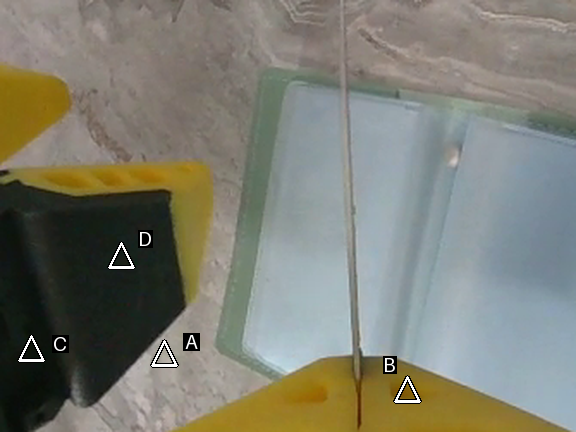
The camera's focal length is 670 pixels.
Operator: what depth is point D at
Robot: 0.169 meters
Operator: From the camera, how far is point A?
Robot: 0.295 meters
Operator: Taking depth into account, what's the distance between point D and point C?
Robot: 0.029 meters
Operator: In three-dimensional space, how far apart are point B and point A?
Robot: 0.225 meters
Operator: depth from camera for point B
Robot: 0.084 meters
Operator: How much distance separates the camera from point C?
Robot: 0.169 meters
